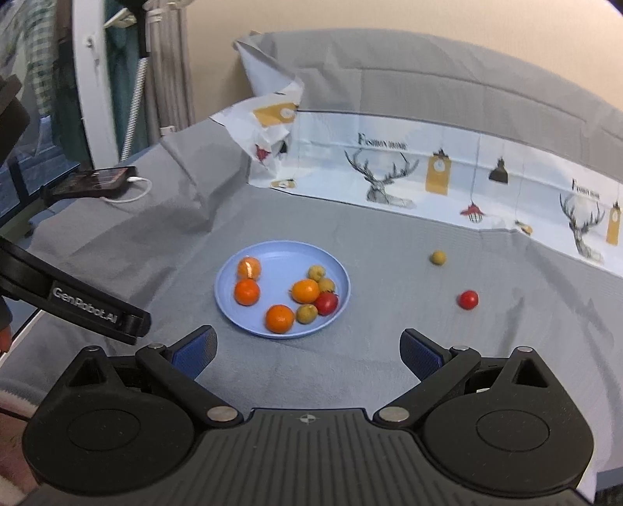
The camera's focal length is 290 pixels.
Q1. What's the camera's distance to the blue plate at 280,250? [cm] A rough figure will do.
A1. 49

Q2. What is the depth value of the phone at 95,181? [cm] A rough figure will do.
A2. 36

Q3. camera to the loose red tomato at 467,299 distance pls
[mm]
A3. 405

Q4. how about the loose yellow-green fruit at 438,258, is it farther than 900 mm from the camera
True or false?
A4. false

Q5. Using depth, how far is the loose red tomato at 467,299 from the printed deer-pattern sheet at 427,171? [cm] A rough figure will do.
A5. 40

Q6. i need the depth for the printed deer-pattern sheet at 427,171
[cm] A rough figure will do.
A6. 68

